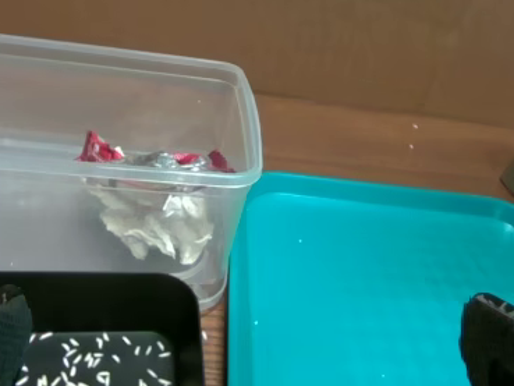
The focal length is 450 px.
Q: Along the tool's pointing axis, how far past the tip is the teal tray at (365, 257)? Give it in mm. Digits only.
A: 222
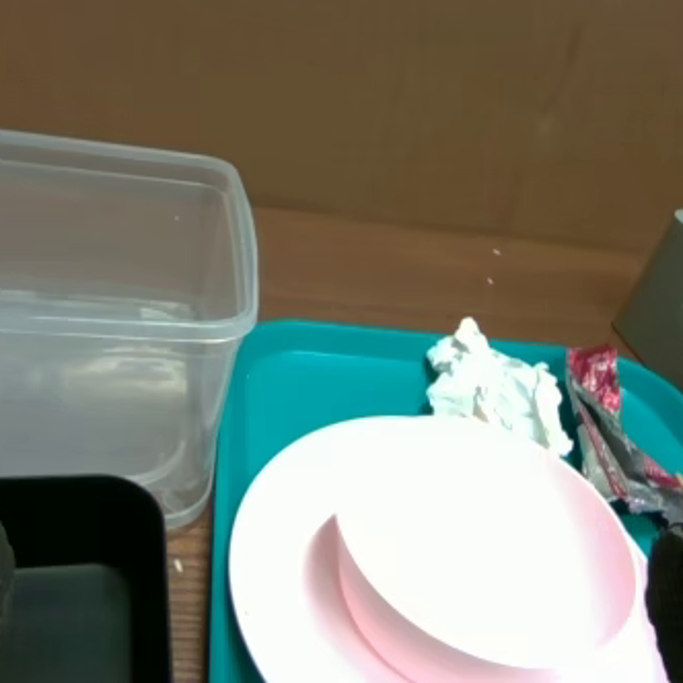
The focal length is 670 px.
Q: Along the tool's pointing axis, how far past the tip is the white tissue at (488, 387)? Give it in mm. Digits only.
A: 251
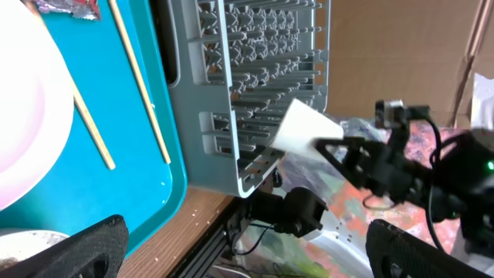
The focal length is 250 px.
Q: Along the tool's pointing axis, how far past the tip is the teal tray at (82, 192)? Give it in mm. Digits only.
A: 136
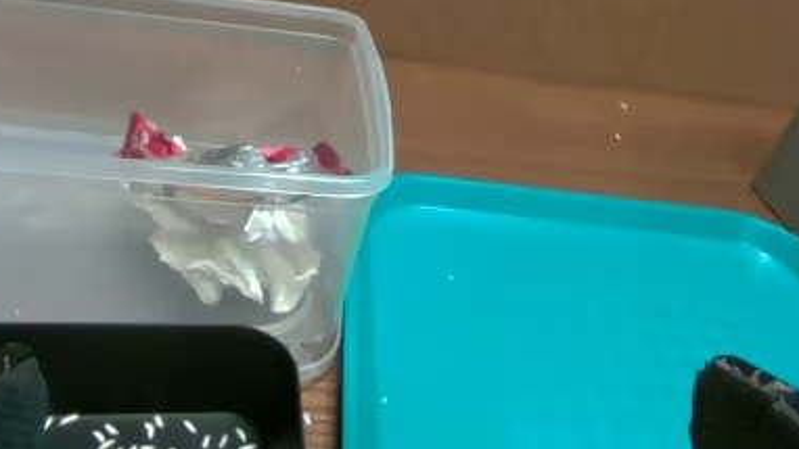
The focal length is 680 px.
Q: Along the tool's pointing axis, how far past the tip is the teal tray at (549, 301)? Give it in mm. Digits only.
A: 222
